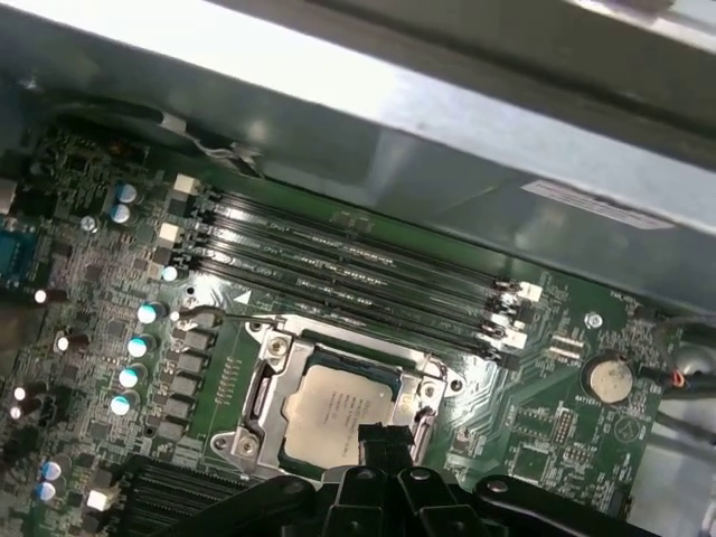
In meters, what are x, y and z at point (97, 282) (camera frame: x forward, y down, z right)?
(0.196, 0.004, -0.116)

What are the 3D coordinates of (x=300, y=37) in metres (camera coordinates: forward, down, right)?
(0.049, -0.026, -0.006)

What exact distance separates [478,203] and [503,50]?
0.081 meters

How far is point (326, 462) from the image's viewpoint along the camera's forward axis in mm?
195

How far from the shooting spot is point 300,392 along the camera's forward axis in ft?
0.638

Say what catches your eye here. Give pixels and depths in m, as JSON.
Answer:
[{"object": "cpu", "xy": [337, 413], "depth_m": 0.194}]

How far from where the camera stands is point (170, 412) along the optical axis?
19.3 centimetres

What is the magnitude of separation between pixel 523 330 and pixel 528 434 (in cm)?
5.1

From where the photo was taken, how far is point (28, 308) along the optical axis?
0.185 meters

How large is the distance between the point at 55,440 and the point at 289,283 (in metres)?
0.128

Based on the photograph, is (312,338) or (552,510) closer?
(552,510)

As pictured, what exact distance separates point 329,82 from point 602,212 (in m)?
0.075

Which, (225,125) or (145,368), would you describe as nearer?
(225,125)

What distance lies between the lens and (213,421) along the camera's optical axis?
0.658 ft

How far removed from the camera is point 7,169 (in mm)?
173

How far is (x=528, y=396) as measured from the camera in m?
0.206

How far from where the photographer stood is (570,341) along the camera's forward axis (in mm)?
205

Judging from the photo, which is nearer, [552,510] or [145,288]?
[552,510]
